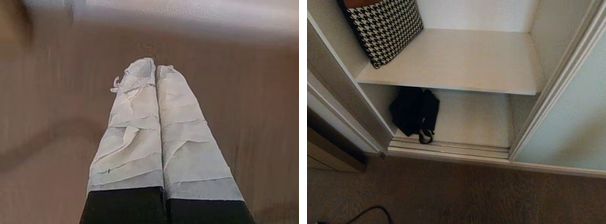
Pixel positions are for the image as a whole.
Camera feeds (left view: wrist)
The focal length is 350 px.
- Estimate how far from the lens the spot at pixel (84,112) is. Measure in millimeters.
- 780 millimeters
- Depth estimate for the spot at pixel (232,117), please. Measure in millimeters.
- 792 millimeters
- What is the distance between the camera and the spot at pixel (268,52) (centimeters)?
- 84.3 centimeters
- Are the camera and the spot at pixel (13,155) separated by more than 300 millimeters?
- yes
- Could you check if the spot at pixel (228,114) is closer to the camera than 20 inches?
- no
